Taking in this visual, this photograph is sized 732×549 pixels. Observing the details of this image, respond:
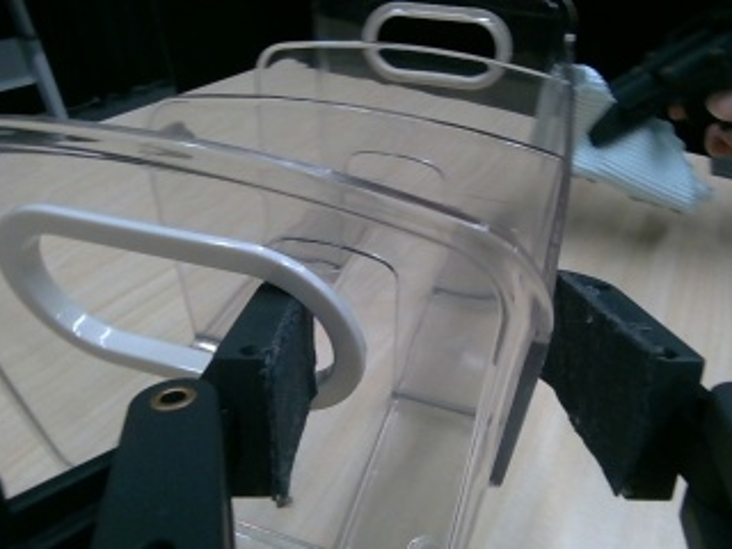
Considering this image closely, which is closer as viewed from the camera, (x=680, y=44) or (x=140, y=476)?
(x=140, y=476)

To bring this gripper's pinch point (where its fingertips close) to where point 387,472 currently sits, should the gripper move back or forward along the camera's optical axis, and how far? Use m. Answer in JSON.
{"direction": "forward", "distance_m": 0.084}

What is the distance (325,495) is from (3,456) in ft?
0.430

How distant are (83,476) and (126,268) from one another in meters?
0.261

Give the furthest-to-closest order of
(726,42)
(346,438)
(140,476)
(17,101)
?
1. (17,101)
2. (726,42)
3. (346,438)
4. (140,476)

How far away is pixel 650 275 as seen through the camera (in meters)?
0.299

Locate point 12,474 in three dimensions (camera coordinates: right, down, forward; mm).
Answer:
(-137, 78, 199)

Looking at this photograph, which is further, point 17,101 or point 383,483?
point 17,101

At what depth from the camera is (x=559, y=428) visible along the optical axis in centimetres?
21.4

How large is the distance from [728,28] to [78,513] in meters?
0.342

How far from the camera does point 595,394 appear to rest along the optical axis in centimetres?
7.8

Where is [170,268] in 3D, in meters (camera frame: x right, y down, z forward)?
(-0.116, -0.003, 0.301)

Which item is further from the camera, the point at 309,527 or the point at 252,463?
the point at 309,527

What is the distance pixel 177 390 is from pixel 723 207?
16.90 inches

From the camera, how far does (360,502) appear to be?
18.9 cm

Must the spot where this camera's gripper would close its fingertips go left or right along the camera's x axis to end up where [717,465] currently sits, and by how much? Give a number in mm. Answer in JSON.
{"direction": "right", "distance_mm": 29}

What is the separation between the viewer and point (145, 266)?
302mm

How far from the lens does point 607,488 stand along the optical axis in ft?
0.629

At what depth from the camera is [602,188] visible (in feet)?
1.264

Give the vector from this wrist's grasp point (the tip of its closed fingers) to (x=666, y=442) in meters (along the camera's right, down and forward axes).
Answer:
(0.028, 0.017, -0.044)

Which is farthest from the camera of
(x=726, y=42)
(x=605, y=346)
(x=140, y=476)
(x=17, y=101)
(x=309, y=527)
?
(x=17, y=101)

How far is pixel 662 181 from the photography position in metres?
0.275

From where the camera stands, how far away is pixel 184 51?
4.610 ft

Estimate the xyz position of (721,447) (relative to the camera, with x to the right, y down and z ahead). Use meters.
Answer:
(0.045, 0.022, 0.060)

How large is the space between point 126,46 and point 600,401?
2.655 metres

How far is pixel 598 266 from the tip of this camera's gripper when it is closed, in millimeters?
233
